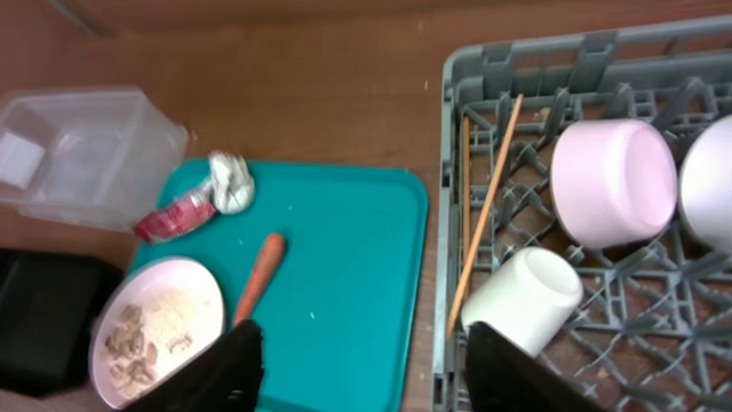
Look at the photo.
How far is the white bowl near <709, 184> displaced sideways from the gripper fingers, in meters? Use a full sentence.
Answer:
The lateral move that lines the hand up with the white bowl near <709, 184> is 0.272 m to the right.
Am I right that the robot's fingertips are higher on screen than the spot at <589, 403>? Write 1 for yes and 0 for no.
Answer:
1.
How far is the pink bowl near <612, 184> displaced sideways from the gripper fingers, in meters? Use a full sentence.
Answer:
The lateral move that lines the hand up with the pink bowl near <612, 184> is 0.198 m to the right.
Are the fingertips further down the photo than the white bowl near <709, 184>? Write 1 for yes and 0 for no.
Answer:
1.
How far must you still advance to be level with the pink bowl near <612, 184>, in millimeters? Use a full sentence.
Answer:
Along the tool axis, the pink bowl near <612, 184> sits beyond the tool tip by 204 mm.
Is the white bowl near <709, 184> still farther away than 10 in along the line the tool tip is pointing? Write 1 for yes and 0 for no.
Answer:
0
